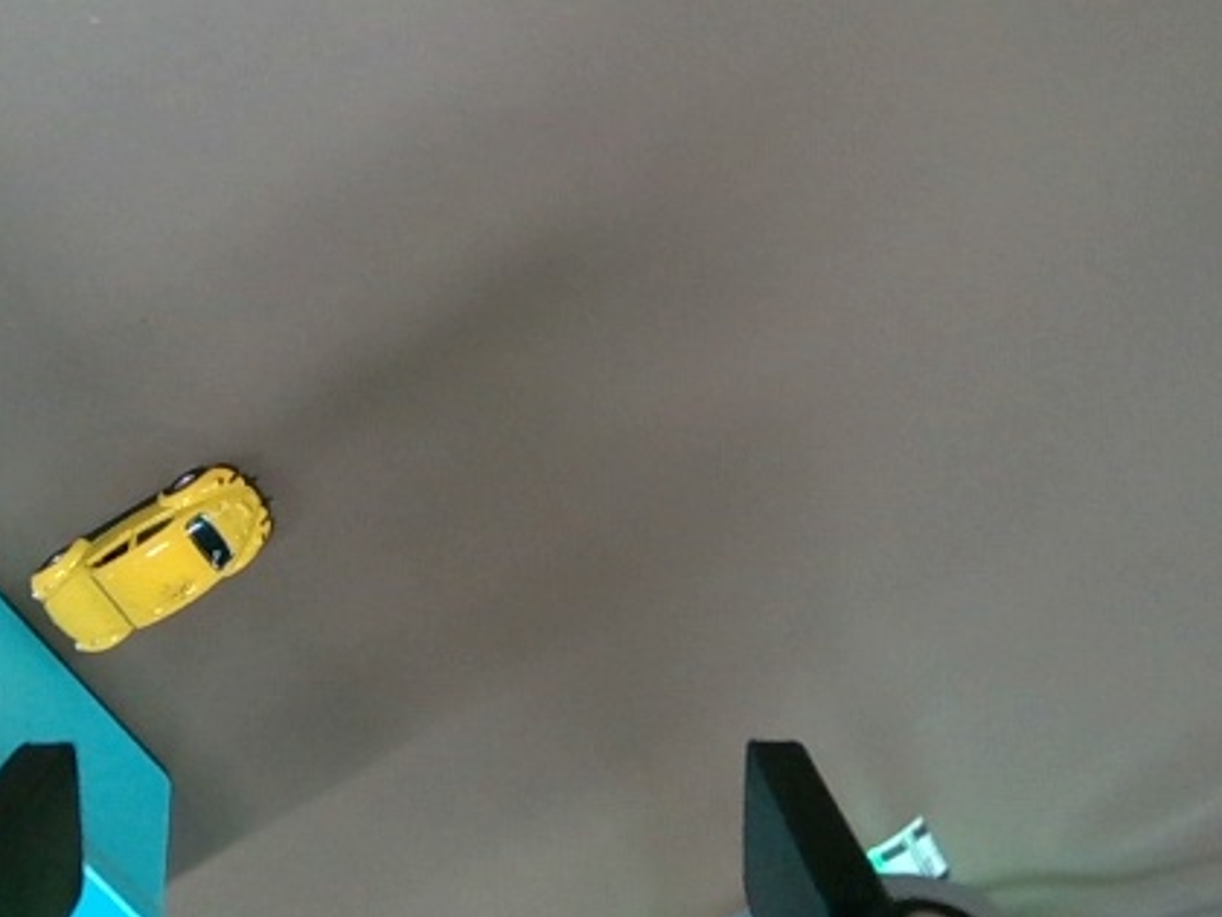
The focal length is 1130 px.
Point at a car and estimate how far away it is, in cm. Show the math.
Pixel: (149, 557)
Edge pixels: (54, 619), (262, 497)
Apparent size = √((262 − 54)² + (619 − 497)²) = 241 px
True size ≈ 10.2 cm
Depth = focal length × true size / apparent size = 1130 × 10.2 / 241 = 47.8 cm
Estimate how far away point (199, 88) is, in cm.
44.8
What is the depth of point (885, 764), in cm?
60.0
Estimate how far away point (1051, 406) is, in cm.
54.4
